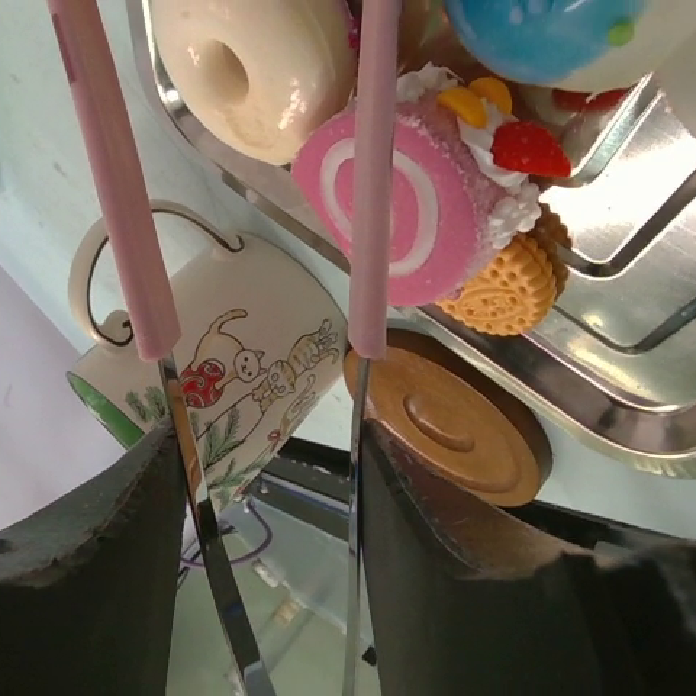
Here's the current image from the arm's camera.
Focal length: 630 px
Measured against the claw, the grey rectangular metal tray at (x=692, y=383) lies right.
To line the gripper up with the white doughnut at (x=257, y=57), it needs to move 0.4 centimeters left.
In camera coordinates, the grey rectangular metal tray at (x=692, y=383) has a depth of 19.0 centimeters.
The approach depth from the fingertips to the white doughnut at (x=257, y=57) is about 8.9 centimeters.
